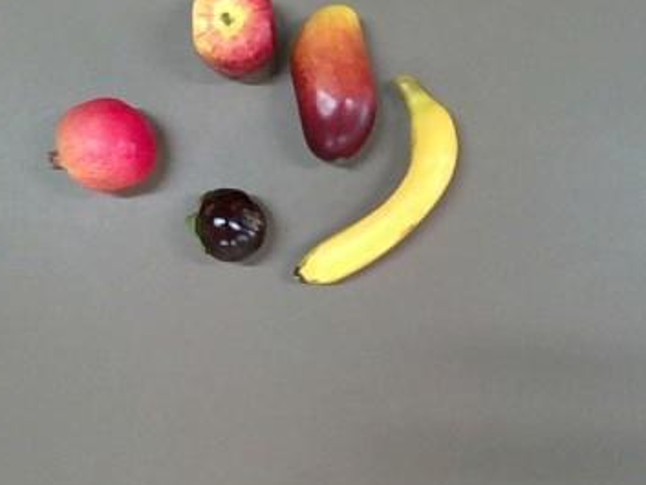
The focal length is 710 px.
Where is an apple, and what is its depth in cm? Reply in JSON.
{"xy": [233, 30], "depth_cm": 54.5}
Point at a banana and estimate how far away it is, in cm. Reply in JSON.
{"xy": [399, 196], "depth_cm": 58.0}
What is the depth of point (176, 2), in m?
0.60
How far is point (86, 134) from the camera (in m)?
0.56
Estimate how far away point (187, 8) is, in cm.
60.2
